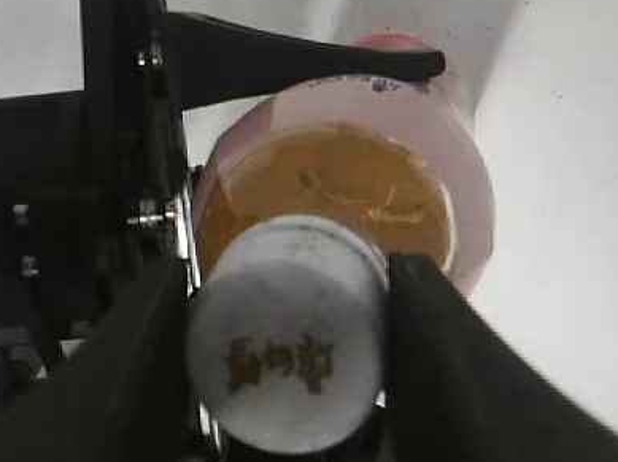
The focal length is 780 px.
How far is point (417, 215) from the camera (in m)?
0.133
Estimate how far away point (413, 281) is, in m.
0.105
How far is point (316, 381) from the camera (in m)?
0.099
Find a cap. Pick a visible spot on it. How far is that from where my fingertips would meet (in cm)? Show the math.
Where the fingertips would meet: at (291, 313), depth ≈ 12.1 cm
Cap: at (288, 346), depth ≈ 9.9 cm
Forward = object depth - fingertip depth = 9.9 - 12.1 = -2.2 cm
Right of the fingertips ≈ 0.0 cm
Down from the fingertips ≈ 0.0 cm
Distance = √(forward² + right² + down²) = √((-2.2)² + 0.0² + 0.0²) = 2.2 cm
